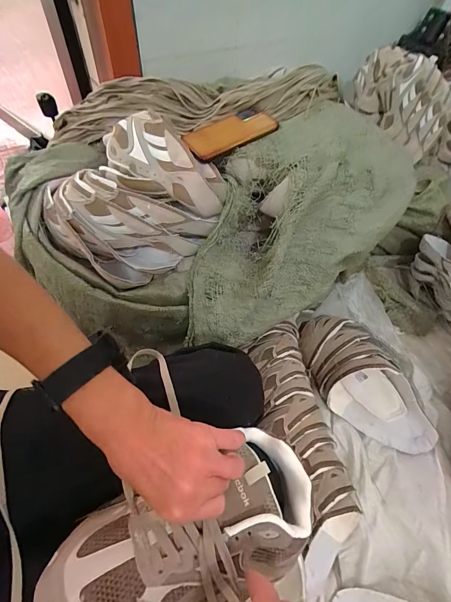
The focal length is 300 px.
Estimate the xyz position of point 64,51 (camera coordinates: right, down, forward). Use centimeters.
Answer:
(-47.3, -73.4, 87.2)

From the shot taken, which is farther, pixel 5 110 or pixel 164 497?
pixel 5 110

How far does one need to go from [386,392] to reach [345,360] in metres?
0.120

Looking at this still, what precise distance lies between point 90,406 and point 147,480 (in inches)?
2.79

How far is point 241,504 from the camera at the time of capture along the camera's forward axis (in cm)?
28.2

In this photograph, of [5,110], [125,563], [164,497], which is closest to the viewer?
[164,497]

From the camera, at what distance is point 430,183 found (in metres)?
0.834

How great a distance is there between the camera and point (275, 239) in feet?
1.663

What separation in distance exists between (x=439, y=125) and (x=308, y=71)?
65.8 cm

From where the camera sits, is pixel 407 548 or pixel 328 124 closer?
pixel 328 124

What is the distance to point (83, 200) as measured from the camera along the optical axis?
476mm

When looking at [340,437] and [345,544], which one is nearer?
[345,544]

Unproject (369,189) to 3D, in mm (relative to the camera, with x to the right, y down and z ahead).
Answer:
(247, -193, 516)

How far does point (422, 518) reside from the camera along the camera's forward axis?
583 mm

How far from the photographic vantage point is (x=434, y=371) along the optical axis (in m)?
0.754

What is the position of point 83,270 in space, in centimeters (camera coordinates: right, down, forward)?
(-23.3, -5.1, 49.7)

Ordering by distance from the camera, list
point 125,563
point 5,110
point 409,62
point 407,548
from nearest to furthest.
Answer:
point 125,563, point 407,548, point 409,62, point 5,110

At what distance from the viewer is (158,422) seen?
250mm

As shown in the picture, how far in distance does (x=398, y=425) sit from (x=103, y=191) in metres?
0.744

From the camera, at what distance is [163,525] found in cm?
27.4

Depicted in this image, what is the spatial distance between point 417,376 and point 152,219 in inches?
27.44

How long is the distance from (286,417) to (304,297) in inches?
8.76

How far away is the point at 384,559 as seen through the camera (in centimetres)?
55.9
